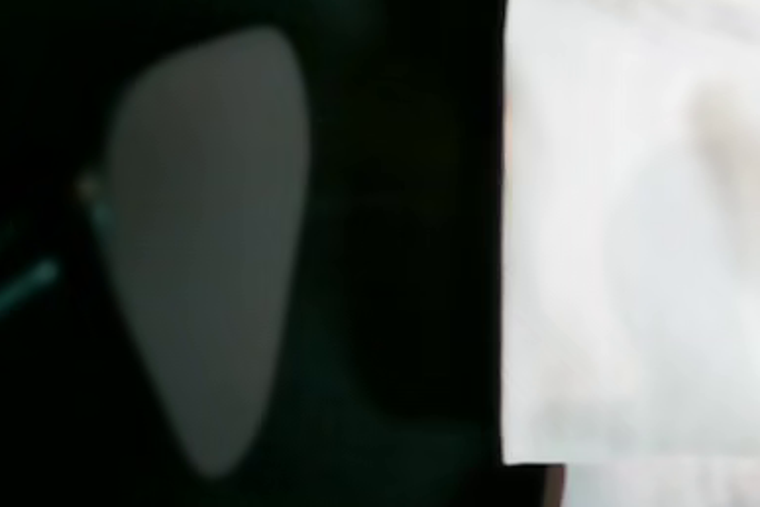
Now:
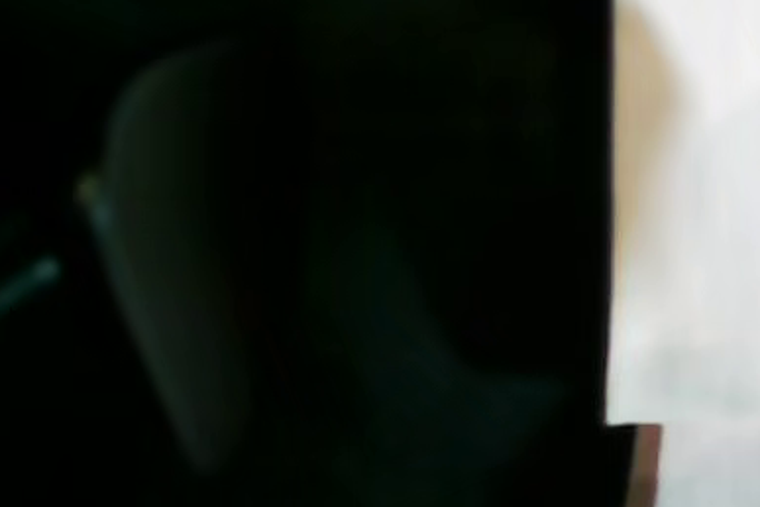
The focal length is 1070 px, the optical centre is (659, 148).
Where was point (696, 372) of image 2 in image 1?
[578, 417]
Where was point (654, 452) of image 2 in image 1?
[560, 492]
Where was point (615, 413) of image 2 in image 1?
[511, 454]
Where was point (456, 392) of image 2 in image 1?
[378, 444]
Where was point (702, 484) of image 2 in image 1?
out of view
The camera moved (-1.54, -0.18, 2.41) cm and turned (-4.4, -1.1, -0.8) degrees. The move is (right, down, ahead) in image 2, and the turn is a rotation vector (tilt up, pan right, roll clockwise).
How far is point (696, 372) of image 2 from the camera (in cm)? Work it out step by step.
In image 1: (578, 417)
Lens distortion: small
With the camera's turn undone = (578, 417) rotated by (4.4, 1.1, 0.8) degrees = (597, 330)
Parallax in x = 597 - 696 = -99 px
Pixels from centre = 597 - 659 = -62 px
Depth = (focal length * move right - pixels from centre * move ahead) / parallax = (1070 * (-1.54) - (-62) * 2.41) / (-99) = (-1647.8 - (-149.42)) / (-99) = -1498.38 / (-99) = 15.1 cm
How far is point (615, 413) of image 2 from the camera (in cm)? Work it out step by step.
In image 1: (511, 454)
Lens distortion: small
With the camera's turn undone = (511, 454) rotated by (4.4, 1.1, 0.8) degrees = (531, 364)
Parallax in x = 531 - 615 = -84 px
Pixels from centre = 531 - 659 = -128 px
Depth = (focal length * move right - pixels from centre * move ahead) / parallax = (1070 * (-1.54) - (-128) * 2.41) / (-84) = (-1647.8 - (-308.48)) / (-84) = -1339.32 / (-84) = 15.9 cm
